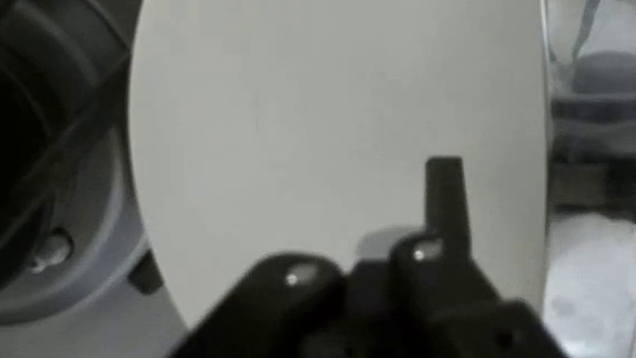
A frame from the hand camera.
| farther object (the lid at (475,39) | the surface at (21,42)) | surface at (21,42) |
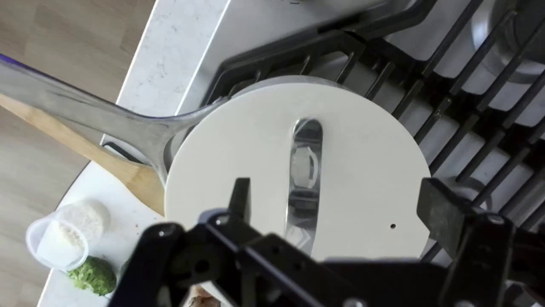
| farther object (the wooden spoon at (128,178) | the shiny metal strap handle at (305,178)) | wooden spoon |
